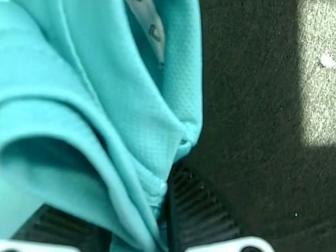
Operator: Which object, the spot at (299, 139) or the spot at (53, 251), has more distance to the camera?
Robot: the spot at (299, 139)
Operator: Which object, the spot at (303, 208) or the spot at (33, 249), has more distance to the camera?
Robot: the spot at (303, 208)
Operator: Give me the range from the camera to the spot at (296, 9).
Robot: 6.7 inches
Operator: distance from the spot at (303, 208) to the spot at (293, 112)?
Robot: 2.1 inches
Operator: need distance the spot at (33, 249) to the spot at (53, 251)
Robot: 0.2 inches
